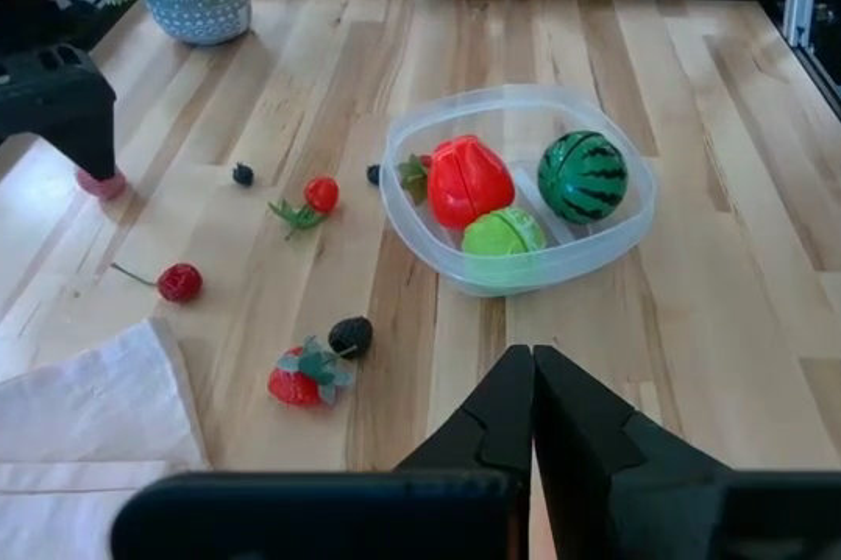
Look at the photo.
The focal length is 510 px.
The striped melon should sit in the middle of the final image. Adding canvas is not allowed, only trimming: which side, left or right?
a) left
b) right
a) left
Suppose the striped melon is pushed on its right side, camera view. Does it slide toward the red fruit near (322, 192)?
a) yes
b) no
a) yes
